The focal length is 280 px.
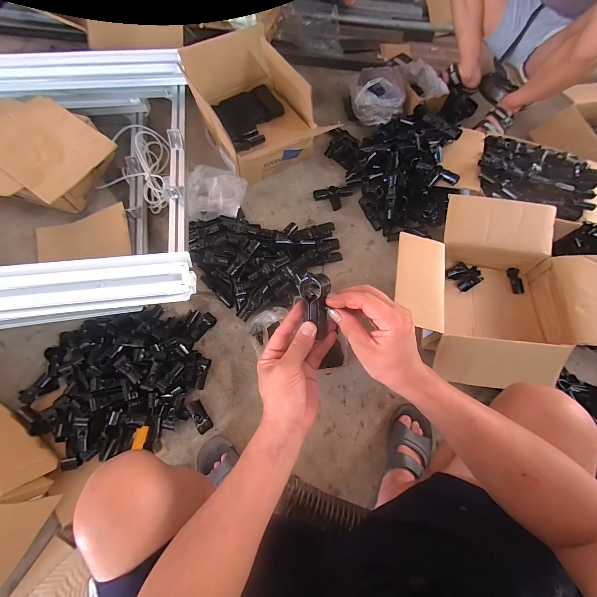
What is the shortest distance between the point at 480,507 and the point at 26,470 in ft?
2.968

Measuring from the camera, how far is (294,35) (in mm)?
1347

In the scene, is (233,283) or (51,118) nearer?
(233,283)

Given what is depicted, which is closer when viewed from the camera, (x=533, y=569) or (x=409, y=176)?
(x=533, y=569)

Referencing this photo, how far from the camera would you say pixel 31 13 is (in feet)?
4.092

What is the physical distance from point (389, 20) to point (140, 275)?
176.4cm

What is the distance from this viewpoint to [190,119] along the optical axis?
1.033m

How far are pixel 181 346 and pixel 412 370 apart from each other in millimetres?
614

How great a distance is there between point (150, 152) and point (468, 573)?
134.7 cm

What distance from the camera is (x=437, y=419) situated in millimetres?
331

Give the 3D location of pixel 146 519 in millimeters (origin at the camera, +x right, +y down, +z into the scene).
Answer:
(-174, 252, 319)

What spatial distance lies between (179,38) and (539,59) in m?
1.371

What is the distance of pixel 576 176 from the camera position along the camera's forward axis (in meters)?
0.853

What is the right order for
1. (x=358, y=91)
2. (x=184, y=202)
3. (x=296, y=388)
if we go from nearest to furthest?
(x=296, y=388), (x=184, y=202), (x=358, y=91)

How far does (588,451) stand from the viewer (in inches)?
13.77

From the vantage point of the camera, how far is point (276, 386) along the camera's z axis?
322 mm

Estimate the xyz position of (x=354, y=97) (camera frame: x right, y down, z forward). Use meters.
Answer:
(0.222, -0.791, 1.103)

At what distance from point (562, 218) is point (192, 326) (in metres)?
1.149

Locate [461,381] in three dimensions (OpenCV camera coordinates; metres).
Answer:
(0.423, 0.214, 0.724)

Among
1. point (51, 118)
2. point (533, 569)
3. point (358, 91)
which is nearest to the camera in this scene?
point (533, 569)

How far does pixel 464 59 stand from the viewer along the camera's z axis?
1.219 m

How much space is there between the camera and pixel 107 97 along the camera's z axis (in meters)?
1.021

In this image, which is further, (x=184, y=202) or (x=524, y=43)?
(x=524, y=43)
